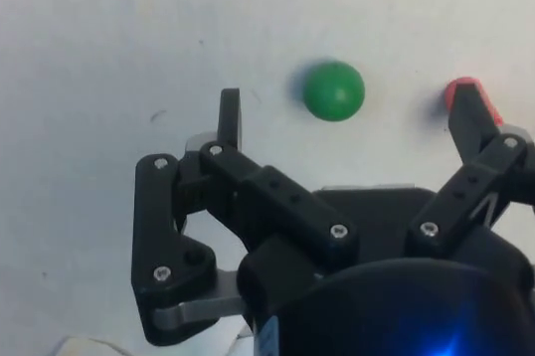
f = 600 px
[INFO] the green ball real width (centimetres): 4.2
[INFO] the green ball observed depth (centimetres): 41.4
